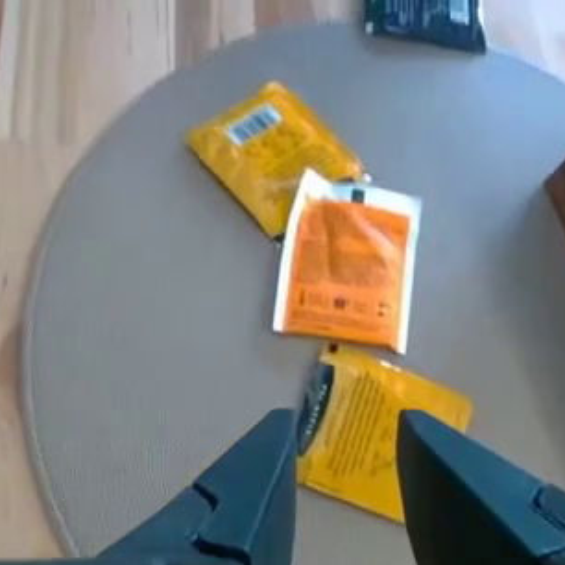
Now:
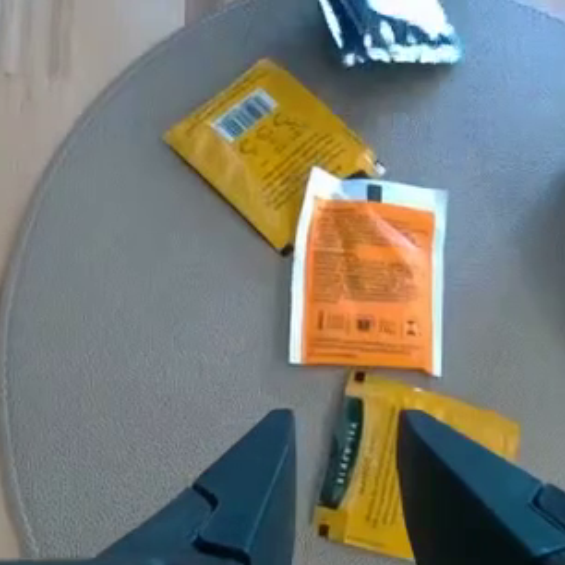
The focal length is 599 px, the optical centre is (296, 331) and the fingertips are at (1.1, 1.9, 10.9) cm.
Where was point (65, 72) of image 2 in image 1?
[72, 136]
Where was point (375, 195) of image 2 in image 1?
[358, 198]
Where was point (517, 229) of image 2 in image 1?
[483, 233]
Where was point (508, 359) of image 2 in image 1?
[466, 342]
